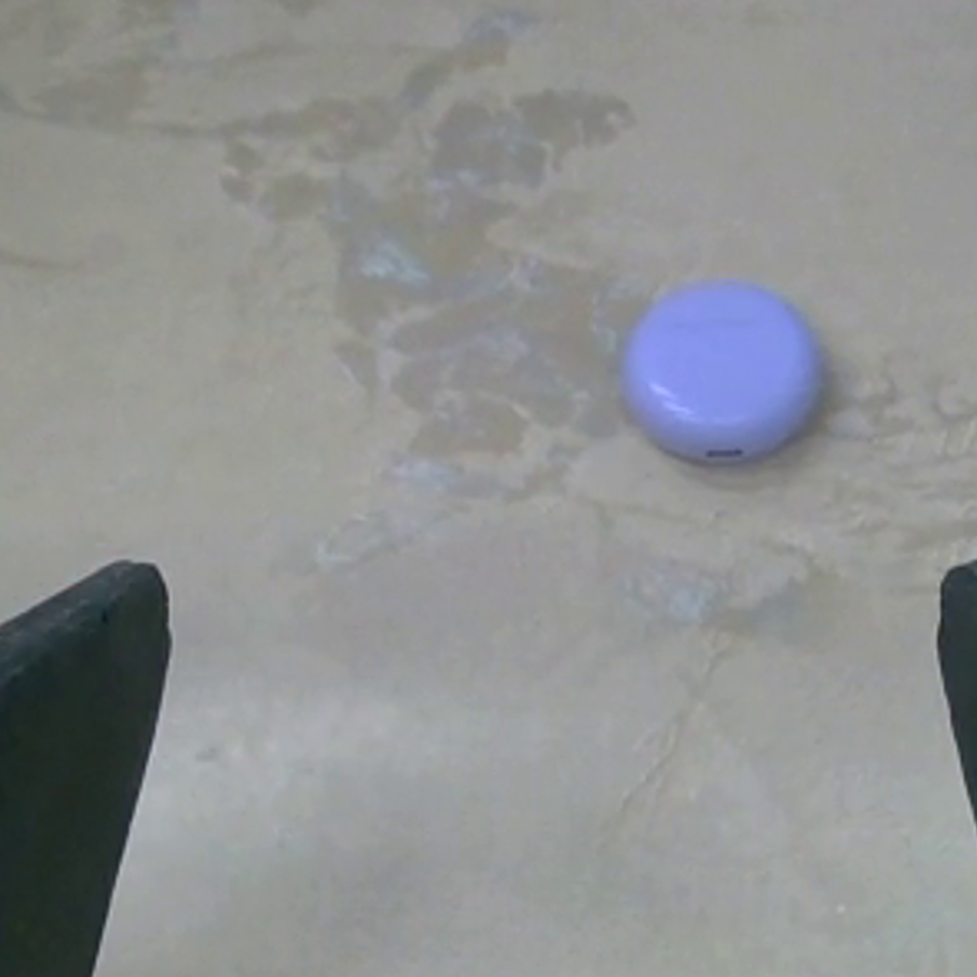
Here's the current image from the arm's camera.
Q: width check, the lavender case vs 11 centimeters: is it wider
Write 1 for yes and 0 for no.
A: 0
Q: what is distance of the lavender case to the camera
Round it.
A: 32 centimeters or so.
